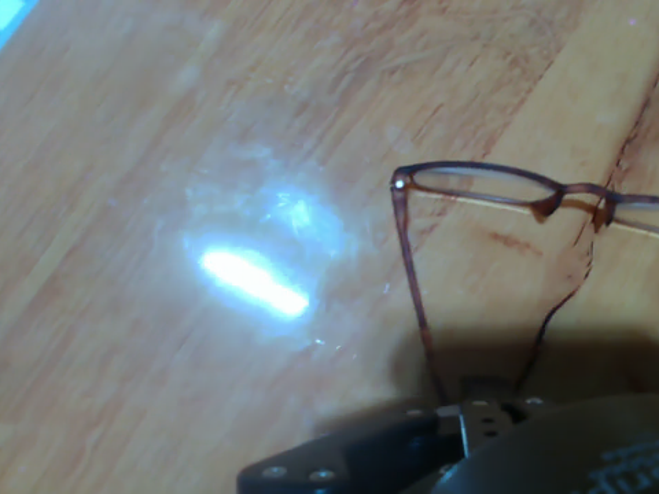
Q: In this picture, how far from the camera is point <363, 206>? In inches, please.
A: The range from the camera to point <363, 206> is 8.9 inches.
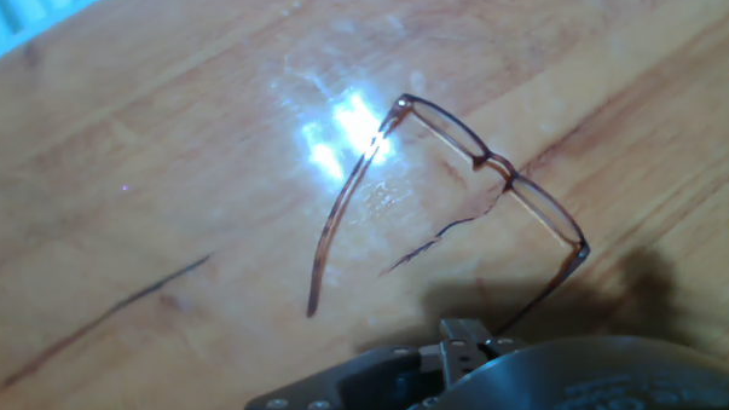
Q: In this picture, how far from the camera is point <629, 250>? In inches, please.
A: The range from the camera to point <629, 250> is 12.4 inches.
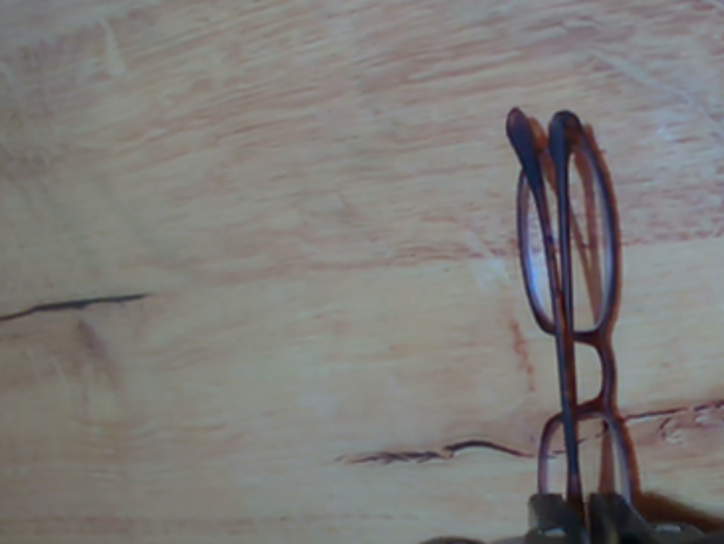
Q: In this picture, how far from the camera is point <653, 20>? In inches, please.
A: The range from the camera to point <653, 20> is 8.8 inches.
